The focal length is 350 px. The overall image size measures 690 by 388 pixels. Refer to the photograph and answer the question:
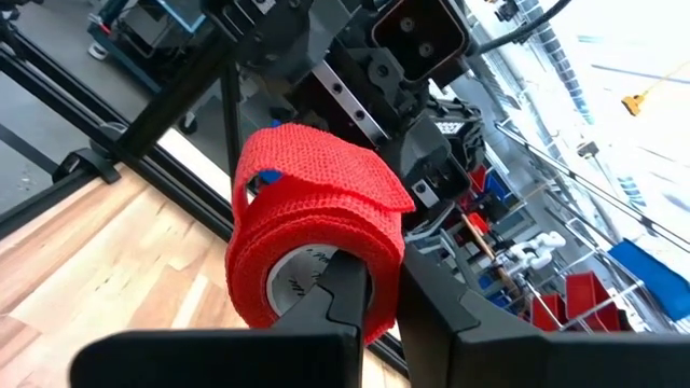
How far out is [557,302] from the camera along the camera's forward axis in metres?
2.806

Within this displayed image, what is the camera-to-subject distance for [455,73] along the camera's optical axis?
0.207 meters

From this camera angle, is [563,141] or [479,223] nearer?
[479,223]

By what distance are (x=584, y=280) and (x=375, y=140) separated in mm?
3261

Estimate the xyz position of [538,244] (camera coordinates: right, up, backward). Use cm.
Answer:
(174.6, -43.7, -315.5)

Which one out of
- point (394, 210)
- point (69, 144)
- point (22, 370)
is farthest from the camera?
point (69, 144)

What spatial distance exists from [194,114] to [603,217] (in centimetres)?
481.8

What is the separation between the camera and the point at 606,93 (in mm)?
3724

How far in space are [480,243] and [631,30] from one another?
2.378 meters

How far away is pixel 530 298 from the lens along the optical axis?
2963 mm

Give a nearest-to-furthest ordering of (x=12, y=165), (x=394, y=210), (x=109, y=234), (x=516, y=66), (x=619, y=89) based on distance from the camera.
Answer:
(x=394, y=210) < (x=109, y=234) < (x=12, y=165) < (x=619, y=89) < (x=516, y=66)

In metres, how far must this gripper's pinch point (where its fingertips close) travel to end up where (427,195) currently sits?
0.115

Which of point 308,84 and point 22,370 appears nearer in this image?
point 308,84

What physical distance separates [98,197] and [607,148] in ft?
16.643

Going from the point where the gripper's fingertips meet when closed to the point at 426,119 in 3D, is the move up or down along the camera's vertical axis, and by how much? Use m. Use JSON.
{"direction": "up", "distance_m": 0.059}

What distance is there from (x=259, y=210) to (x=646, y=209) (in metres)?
5.319

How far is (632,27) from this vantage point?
10.081 feet

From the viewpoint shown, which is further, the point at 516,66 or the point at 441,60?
the point at 516,66

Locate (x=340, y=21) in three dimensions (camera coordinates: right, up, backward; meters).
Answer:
(-0.003, 0.081, -0.161)

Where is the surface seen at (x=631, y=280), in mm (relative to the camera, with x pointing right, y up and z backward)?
(2181, -649, -2642)

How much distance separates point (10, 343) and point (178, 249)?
0.713 ft

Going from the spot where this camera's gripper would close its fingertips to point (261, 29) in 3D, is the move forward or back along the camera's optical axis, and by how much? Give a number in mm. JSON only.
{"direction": "forward", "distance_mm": 57}

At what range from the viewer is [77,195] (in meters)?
0.425

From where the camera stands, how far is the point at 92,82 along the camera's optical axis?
187.1 centimetres

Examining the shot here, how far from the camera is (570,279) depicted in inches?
111.77

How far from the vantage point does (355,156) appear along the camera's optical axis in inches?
4.35

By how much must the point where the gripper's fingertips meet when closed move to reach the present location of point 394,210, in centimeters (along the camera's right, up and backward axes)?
(0.3, 1.4, 1.1)
